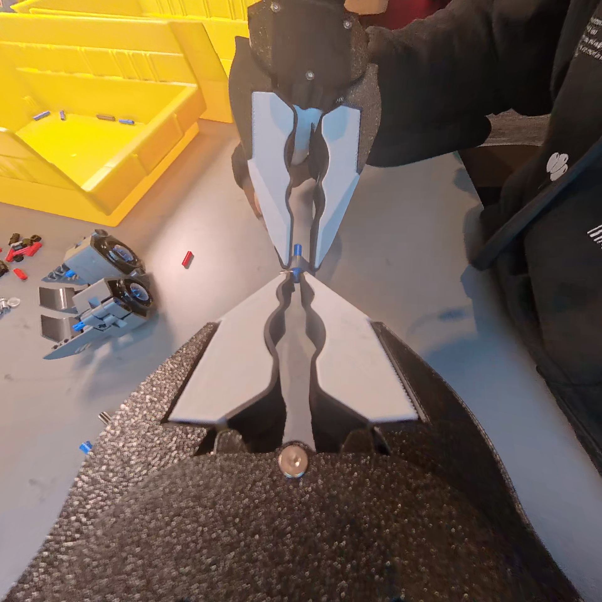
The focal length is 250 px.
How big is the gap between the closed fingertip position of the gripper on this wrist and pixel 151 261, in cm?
17.0

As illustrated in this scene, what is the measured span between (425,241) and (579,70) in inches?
5.02

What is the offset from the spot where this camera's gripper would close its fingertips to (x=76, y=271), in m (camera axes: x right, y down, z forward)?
(-0.169, -0.008, 0.037)

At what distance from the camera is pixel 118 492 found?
0.166 feet

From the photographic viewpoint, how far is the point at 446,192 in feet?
0.88

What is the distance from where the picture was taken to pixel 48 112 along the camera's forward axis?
0.38 meters

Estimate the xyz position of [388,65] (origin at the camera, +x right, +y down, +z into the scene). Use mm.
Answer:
(81, -217, 233)

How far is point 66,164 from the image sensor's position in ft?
1.05

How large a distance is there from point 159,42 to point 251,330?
37.6 cm

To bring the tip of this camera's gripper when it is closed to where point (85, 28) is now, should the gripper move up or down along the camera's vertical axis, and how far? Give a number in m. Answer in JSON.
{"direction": "up", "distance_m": 0.295}

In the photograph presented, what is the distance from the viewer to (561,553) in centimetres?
13.1

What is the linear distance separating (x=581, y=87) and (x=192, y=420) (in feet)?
0.82

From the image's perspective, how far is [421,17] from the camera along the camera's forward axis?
66.5 centimetres

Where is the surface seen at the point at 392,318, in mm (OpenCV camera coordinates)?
(73, 14, 201)

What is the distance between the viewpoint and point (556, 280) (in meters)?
0.15

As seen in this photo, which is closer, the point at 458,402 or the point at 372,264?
the point at 458,402

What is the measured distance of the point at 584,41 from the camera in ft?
0.46

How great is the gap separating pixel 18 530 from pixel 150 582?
20.0cm

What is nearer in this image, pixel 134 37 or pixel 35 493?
pixel 35 493

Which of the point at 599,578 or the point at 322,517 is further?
the point at 599,578

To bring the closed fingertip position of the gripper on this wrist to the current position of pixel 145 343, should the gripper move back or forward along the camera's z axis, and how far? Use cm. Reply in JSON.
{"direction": "forward", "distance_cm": 4.8}

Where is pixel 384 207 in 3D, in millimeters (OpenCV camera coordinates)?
(87, -97, 262)

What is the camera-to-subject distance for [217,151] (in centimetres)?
32.5

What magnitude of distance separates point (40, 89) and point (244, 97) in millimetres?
447

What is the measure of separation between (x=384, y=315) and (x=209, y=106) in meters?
0.36

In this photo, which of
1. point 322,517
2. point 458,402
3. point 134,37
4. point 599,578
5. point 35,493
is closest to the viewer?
point 322,517

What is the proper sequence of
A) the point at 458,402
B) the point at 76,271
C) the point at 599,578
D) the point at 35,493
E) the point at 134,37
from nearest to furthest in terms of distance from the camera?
the point at 458,402 < the point at 599,578 < the point at 35,493 < the point at 76,271 < the point at 134,37
